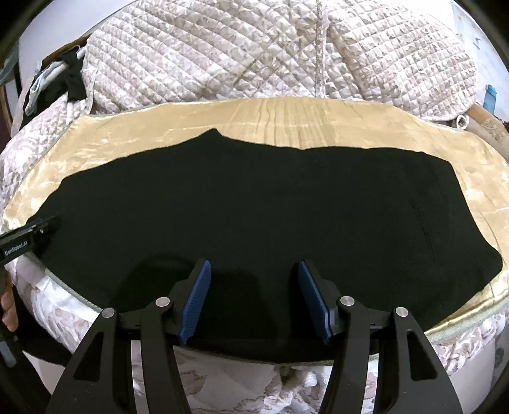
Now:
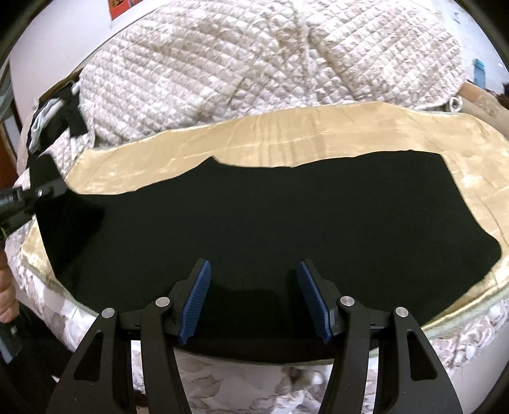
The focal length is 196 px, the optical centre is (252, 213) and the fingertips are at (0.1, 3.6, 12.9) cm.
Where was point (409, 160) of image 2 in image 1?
[420, 161]
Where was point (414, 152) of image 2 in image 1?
[425, 154]
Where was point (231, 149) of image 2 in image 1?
[234, 125]
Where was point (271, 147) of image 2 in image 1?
[277, 129]
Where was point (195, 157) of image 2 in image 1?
[194, 129]
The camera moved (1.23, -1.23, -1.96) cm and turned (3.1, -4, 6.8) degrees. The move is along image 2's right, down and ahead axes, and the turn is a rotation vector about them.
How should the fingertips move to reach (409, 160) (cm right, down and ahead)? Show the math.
In image 1: (420, 161)
Lens distortion: too large to triangulate
Depth by eye ≈ 16.1 cm
Right of the camera ≈ 17.6 cm
Down from the camera ≈ -5.9 cm
From the fingertips = (right, down, depth) - fingertips = (17.6, -5.9, 16.1) - (0.1, 3.6, 12.9) = (17.5, -9.5, 3.2) cm
Would closing now pinch that exact spot? no
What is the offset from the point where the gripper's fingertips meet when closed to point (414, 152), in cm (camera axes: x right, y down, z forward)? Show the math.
In image 1: (425, 154)
Lens distortion: too large to triangulate
Depth by eye ≈ 16.5 cm
Right of the camera ≈ 19.4 cm
Down from the camera ≈ -7.3 cm
From the fingertips = (right, down, depth) - fingertips = (19.4, -7.3, 16.5) - (0.1, 3.6, 12.9) = (19.3, -10.9, 3.6) cm
Would closing now pinch that exact spot? no
